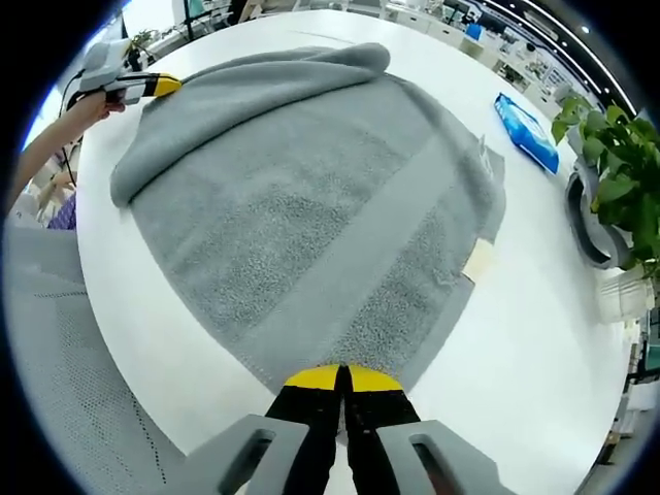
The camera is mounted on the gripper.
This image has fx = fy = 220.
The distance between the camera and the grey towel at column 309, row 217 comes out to 5 inches.
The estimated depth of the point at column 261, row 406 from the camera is 4 inches.
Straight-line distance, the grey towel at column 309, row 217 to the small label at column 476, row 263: 5 inches.
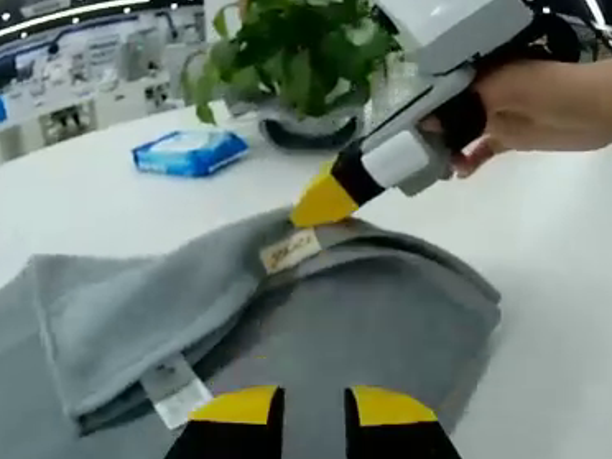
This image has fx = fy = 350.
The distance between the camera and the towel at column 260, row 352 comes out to 7 inches.
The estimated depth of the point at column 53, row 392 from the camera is 6 inches.
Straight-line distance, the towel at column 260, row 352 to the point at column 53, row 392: 5 inches.
